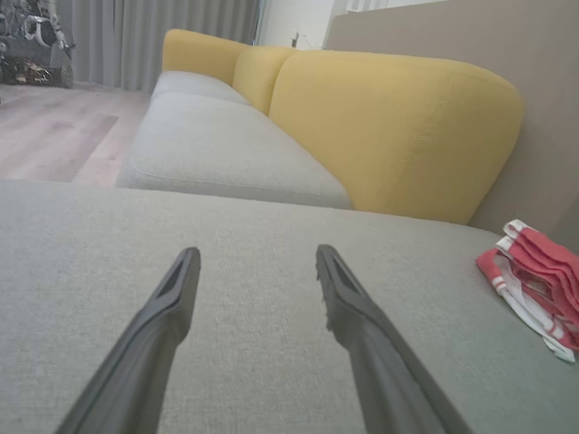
**How far does the surface at x=339, y=245 lie from the point of view of this shot?**
40.2 centimetres.

**So how far away from us is the surface at x=144, y=91 in this picture?**
324.5 centimetres.

**The surface at x=155, y=17 or the surface at x=304, y=188: which one is farther away from the camera?**
The surface at x=155, y=17.

**Is the surface at x=213, y=265 farther from the camera than the surface at x=114, y=72? Yes or no?**
No.

**need distance the surface at x=304, y=188 to the surface at x=114, y=72**
343.2 centimetres.

